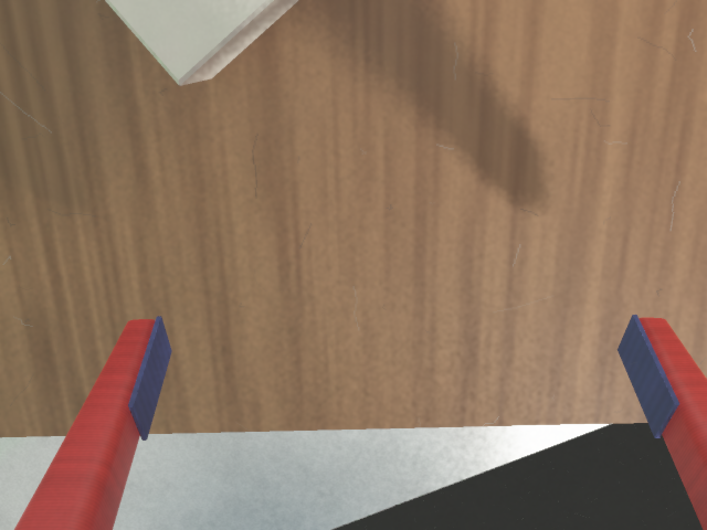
Find the distance between the surface at (419, 310) and the camera.
Answer: Roughly 17.0 cm from the viewpoint.
How far is the surface at (538, 83) from where the picture was taken?
Answer: Approximately 15.0 cm.
Range to the surface at (347, 363)?
Answer: About 17.5 cm from the camera.
What distance separates the surface at (538, 83) from the surface at (594, 342)?
Answer: My estimate is 7.4 cm.
So how far away from us is the surface at (208, 258) in this picture?
Answer: Roughly 16.4 cm.
